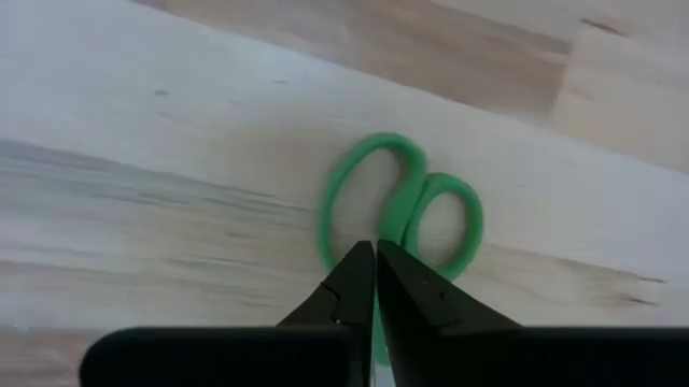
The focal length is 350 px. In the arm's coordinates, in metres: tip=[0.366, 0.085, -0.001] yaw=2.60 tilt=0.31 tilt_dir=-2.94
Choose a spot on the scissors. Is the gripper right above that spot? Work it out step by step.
Scissors: pixel (422, 186)
Going straight down, the gripper lands at: (371, 250)
Error right in the picture ≈ 0.016 m
Error up in the picture ≈ 0.021 m
Picture right, in the arm's axes = (cos(yaw), sin(yaw)) = (cos(2.60), sin(2.60)) = (-0.857, 0.516)
Picture up, in the arm's axes = (-sin(yaw), cos(yaw)) = (-0.516, -0.857)
Move = error right × picture right + error up × picture up = 0.016 × (-0.857, 0.516) + 0.021 × (-0.516, -0.857) = (-0.025, -0.010) m
New position = tip + move = (0.366, 0.085) + (-0.025, -0.010) = (0.341, 0.075) m
Length of the move = √((-0.025)² + (-0.010)²) = 0.027 m
Lined up (within 0.02 m)? 0.027 ≥ 0.02, so no
